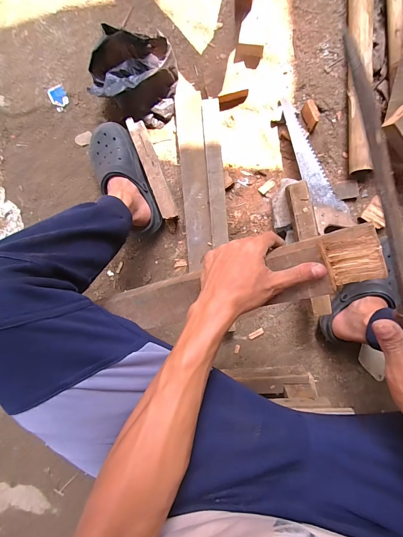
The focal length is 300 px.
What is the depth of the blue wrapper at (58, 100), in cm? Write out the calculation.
Edge pixels: (51, 87), (63, 110)
Real span ≈ 6.5 cm
Apparent span = √((63 - 51)² + (110 - 87)²) = 26 px
Distance = focal length · real span / apparent span = 300 · 6.5 / 26 = 75.0 cm
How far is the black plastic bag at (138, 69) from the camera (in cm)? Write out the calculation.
Edge pixels: (125, 29), (125, 120)
Real span ≈ 20.8 cm
Apparent span = 120 - 29 = 91 px
Distance = focal length · real span / apparent span = 300 · 20.8 / 91 = 68.6 cm
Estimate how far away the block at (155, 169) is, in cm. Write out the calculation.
Edge pixels: (131, 118), (170, 219)
Real span ≈ 26.0 cm
Apparent span = √((170 - 131)² + (219 - 118)²) = 108 px
Distance = focal length · real span / apparent span = 300 · 26.0 / 108 = 72.2 cm
